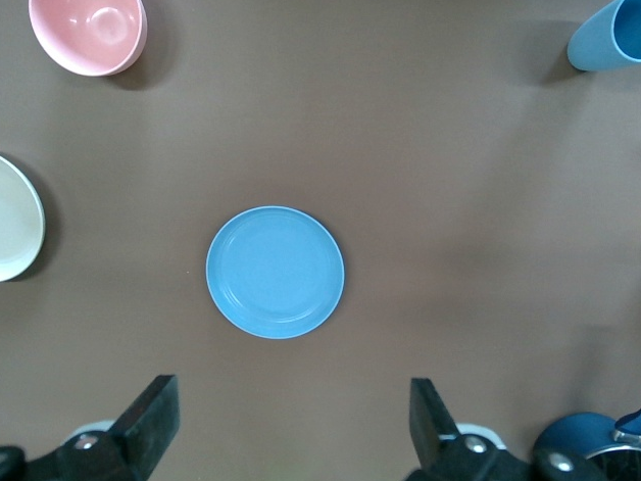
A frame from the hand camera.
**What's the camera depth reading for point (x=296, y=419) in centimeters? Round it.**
64

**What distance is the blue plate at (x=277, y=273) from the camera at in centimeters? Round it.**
58

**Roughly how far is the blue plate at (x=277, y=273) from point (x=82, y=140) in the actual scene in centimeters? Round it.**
34

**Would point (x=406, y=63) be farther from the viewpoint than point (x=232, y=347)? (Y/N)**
N

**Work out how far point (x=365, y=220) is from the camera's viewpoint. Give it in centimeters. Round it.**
57

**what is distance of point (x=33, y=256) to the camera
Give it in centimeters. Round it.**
57

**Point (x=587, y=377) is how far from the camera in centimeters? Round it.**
60

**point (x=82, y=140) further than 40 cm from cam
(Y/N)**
Y

